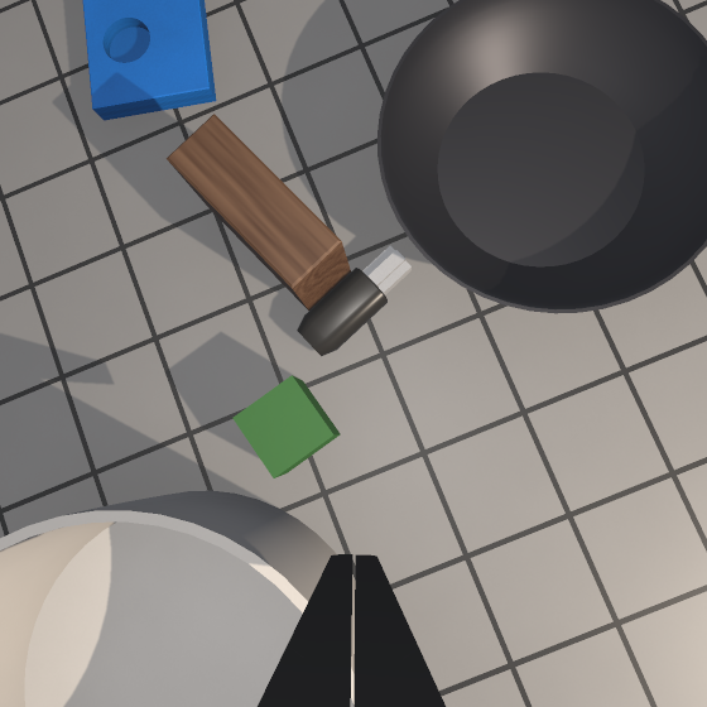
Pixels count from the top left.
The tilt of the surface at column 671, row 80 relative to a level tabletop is 48 degrees.
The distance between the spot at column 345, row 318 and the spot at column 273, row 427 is 0.048 m.
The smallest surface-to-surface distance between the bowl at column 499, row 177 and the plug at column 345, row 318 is 0.012 m.
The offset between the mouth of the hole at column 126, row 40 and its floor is 0.006 m.
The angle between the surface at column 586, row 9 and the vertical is 37 degrees.
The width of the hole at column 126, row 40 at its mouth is 0.020 m.
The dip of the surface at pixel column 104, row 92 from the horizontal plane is 0 degrees.
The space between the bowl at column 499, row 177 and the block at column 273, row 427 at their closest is 0.061 m.
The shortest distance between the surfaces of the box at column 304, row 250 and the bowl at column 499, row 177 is 0.021 m.
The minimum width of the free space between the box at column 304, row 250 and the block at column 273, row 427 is 0.026 m.
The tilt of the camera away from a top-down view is 8 degrees.
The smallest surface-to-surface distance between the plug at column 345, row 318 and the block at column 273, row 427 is 0.012 m.
